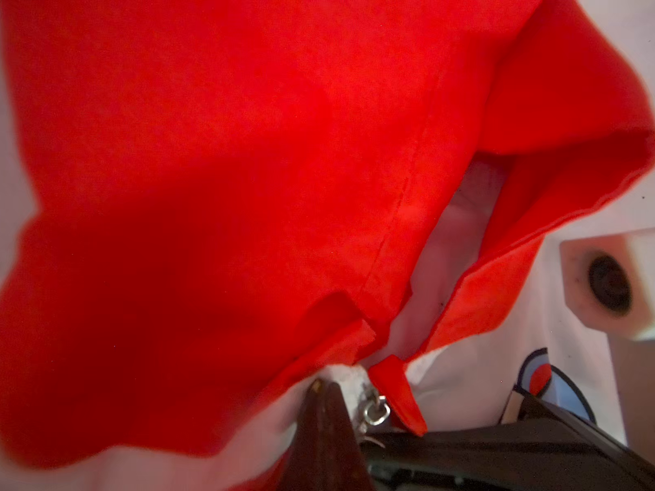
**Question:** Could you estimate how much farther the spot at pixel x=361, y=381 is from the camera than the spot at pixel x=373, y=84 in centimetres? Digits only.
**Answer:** 3.5

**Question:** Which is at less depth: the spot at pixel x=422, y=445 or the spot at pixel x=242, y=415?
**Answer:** spot at pixel x=242, y=415

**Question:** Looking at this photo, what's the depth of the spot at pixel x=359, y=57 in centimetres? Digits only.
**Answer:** 6.7

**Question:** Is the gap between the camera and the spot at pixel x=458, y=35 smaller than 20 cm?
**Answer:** yes

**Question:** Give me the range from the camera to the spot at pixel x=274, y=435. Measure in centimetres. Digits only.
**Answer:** 8.8

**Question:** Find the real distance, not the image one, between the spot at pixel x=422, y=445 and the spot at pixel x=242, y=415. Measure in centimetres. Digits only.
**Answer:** 7.0

